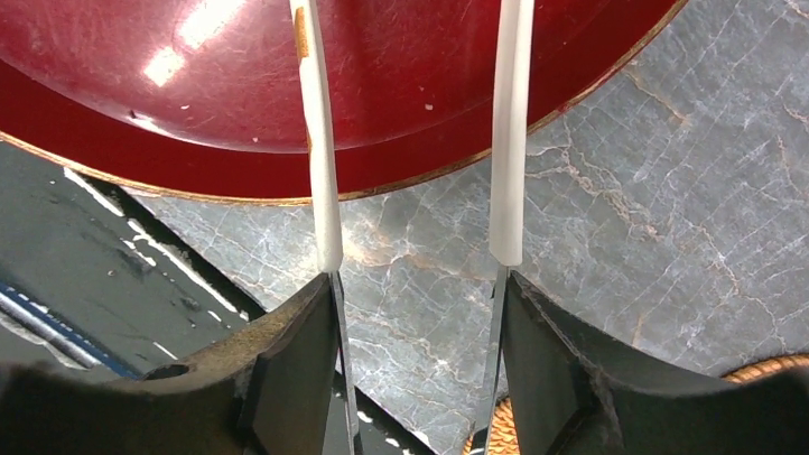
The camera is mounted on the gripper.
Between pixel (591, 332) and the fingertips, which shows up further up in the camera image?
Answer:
The fingertips
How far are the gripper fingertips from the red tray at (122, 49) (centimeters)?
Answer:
Roughly 12 centimetres
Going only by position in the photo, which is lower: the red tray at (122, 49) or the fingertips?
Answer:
The fingertips
